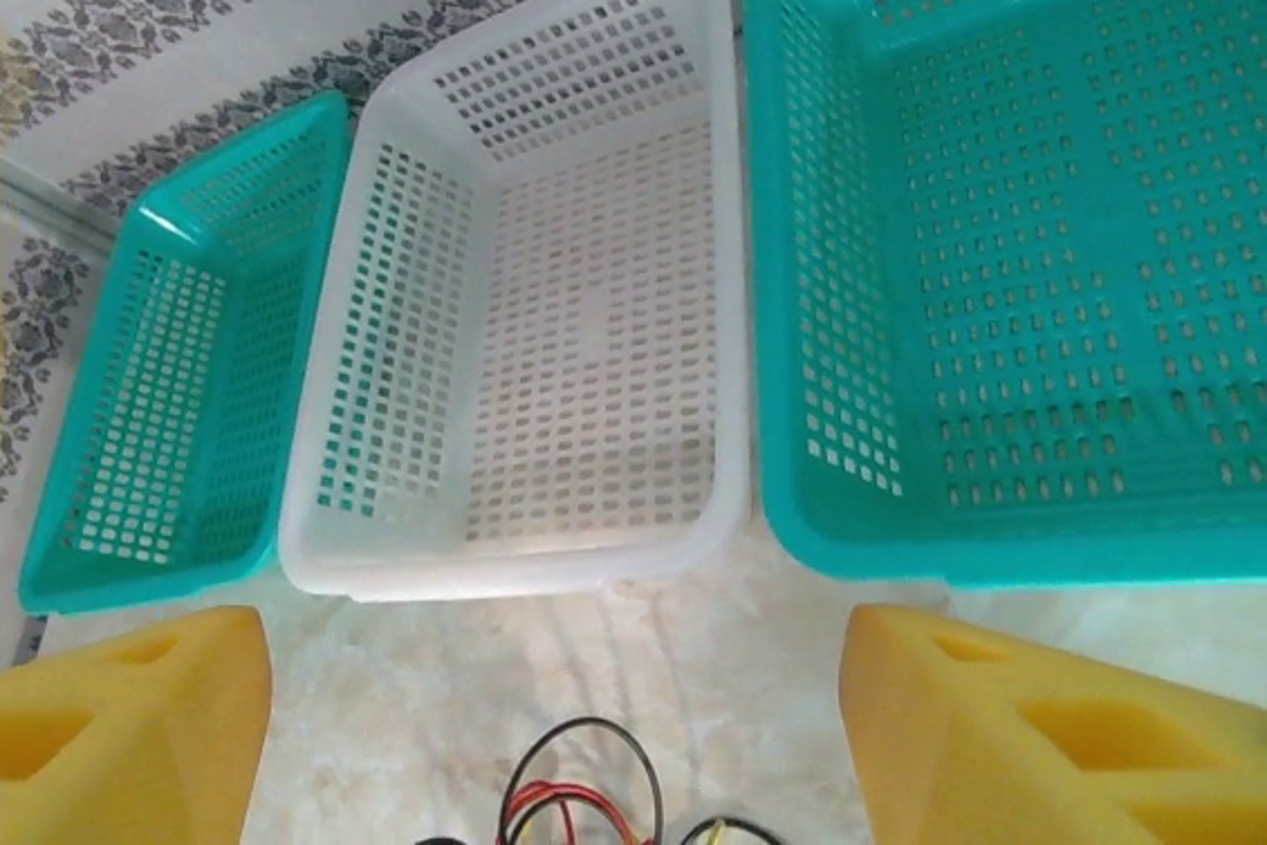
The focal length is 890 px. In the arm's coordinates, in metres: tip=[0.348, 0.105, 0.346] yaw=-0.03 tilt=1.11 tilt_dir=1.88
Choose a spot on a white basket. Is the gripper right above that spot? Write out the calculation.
White basket: pixel (521, 424)
Spot straight below the gripper: (1042, 793)
Error right in the image ≈ -0.234 m
Error up in the image ≈ 0.208 m
Image right, in the arm's axes = (cos(yaw), sin(yaw)) = (cos(-0.03), sin(-0.03)) = (1.000, -0.030)
Image up, in the arm's axes = (-sin(yaw), cos(yaw)) = (0.030, 1.000)
Move = error right * image right + error up * image up = -0.234 * (1.000, -0.030) + 0.208 * (0.030, 1.000) = (-0.228, 0.215) m
Goal = tip + move = (0.348, 0.105) + (-0.228, 0.215) = (0.120, 0.320) m
Length of the move = sqrt((-0.228)^2 + 0.215^2) = 0.313 m
Lined up (within 0.02 m)? 0.313 >= 0.02, so no
